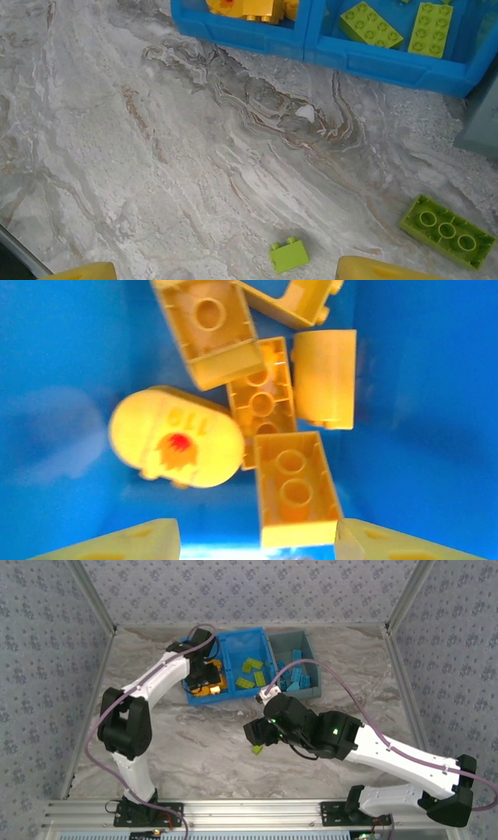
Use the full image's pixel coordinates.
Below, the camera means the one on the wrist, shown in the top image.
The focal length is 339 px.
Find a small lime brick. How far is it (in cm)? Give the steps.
Location: (288, 254)
Edge pixels: (271, 261), (305, 248)
Size in pixels = sqrt((305 - 271)**2 + (261 - 248)**2) = 36 px
Physical size ~ 3.2 cm
Depth = focal length * physical size / size in pixels = 339 * 3.2 / 36 = 30.1 cm
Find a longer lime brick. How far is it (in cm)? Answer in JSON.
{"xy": [446, 232], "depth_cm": 28.5}
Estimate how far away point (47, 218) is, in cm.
38.8
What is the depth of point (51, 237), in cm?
37.9
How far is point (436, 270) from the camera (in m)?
0.289
